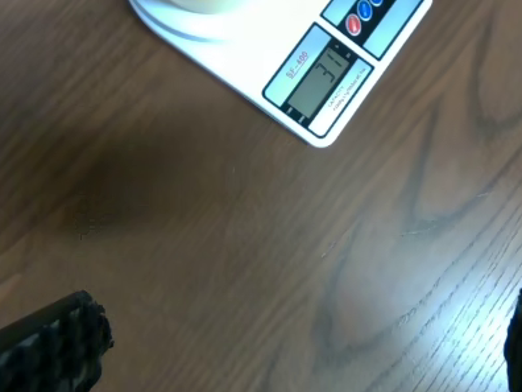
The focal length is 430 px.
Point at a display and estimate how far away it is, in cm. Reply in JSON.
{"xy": [323, 77], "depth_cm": 31.1}
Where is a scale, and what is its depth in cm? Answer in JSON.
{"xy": [302, 46], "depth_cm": 31.0}
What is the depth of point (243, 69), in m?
0.306
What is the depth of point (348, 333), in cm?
30.7
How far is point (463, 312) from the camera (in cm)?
31.2
